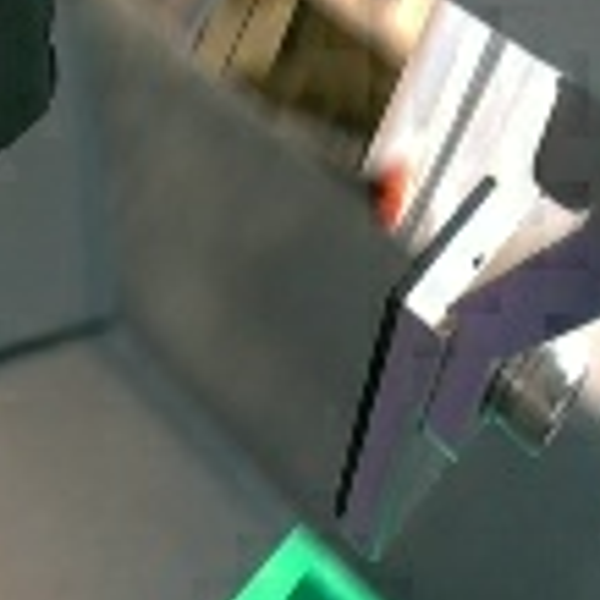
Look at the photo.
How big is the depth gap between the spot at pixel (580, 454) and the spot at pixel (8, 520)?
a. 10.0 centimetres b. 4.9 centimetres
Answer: a
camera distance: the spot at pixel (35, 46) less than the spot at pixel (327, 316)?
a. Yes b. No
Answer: a
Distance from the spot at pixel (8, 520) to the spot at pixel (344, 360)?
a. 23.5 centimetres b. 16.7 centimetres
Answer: a
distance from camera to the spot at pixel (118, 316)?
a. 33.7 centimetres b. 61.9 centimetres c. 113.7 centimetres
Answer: b
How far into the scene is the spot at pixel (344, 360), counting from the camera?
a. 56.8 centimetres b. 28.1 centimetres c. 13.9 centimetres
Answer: a
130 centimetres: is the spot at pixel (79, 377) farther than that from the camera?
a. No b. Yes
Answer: a
